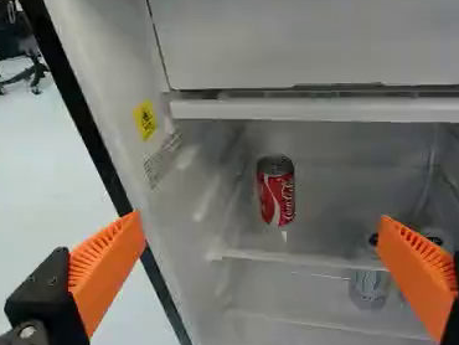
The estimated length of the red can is 0.110 m.
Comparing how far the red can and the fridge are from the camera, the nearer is the fridge.
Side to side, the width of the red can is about 0.055 m.
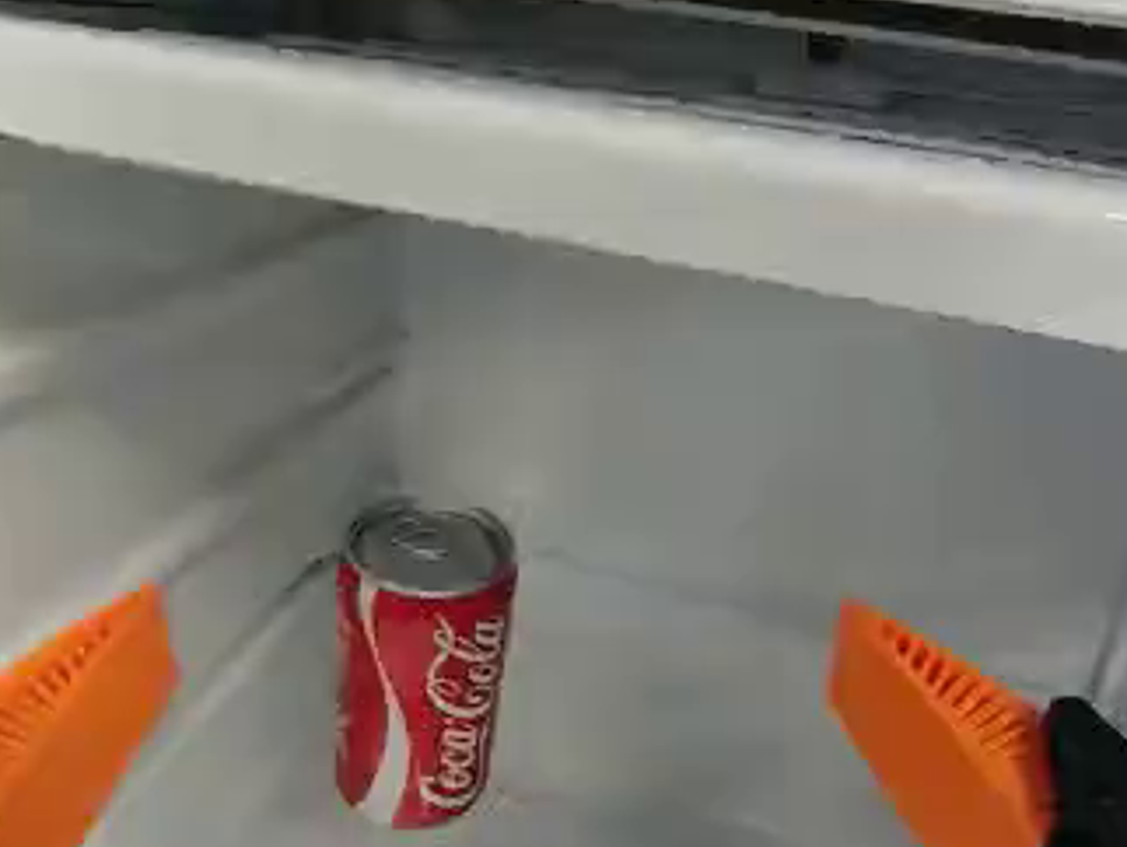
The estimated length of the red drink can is 0.111 m.
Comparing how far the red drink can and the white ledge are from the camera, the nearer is the white ledge.
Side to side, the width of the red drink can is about 0.052 m.
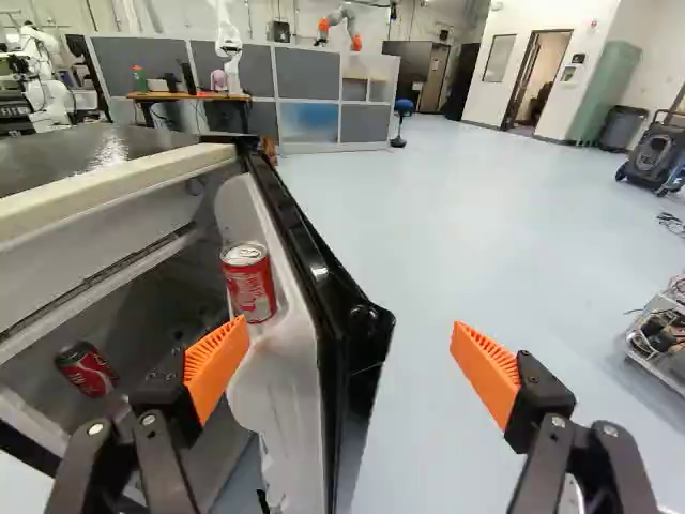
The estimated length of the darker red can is 0.114 m.
